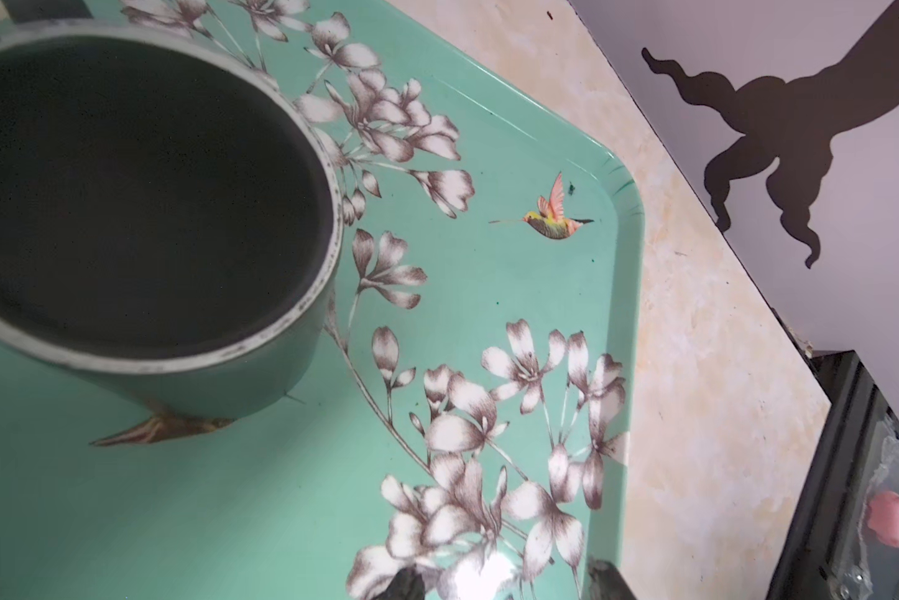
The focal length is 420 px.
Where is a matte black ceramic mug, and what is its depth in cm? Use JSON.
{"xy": [120, 221], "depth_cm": 9.1}
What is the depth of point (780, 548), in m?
0.32
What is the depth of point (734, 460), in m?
0.32
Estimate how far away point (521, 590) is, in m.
0.21
